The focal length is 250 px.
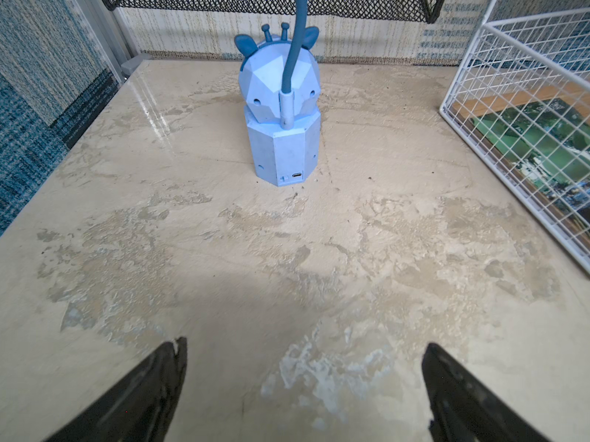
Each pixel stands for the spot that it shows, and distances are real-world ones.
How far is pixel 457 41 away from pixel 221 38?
1.129 feet

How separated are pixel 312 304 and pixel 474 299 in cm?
11.0

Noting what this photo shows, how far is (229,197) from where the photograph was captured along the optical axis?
0.215m

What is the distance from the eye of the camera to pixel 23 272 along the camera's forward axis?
7.28 inches

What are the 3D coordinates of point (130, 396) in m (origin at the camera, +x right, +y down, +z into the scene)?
(-0.043, 0.043, 0.067)

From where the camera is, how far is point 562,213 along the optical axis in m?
0.184

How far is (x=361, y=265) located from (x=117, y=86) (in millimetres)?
453

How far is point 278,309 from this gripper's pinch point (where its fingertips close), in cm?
7.0

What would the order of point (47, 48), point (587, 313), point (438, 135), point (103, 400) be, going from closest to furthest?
point (103, 400), point (587, 313), point (438, 135), point (47, 48)

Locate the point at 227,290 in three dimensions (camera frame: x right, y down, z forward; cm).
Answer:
(-4.6, 4.4, 17.2)

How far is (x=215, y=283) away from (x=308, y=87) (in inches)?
5.54

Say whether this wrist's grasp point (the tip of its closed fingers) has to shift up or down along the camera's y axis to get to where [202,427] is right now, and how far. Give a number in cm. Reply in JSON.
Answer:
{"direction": "down", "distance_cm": 5.4}

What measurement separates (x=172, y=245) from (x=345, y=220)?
0.445 ft

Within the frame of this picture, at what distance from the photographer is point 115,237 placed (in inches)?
7.78

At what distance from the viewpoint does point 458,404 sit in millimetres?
79

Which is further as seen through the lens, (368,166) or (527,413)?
(368,166)

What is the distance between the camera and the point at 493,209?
8.03 inches

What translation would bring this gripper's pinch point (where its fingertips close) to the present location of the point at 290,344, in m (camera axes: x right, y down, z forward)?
(-0.005, 0.023, 0.057)

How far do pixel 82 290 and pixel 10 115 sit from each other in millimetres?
229

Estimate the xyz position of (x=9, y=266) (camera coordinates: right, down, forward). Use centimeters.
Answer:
(-21.0, 3.1, 18.8)

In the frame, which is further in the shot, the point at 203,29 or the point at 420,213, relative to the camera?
the point at 203,29

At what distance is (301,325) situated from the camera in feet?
0.522

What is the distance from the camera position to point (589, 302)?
0.162 meters

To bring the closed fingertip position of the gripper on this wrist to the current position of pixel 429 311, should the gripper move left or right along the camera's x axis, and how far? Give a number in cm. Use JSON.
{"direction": "right", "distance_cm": 8.6}

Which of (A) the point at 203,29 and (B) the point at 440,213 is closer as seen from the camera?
(B) the point at 440,213

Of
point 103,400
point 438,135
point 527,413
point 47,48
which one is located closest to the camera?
point 103,400

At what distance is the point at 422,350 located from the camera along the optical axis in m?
0.150
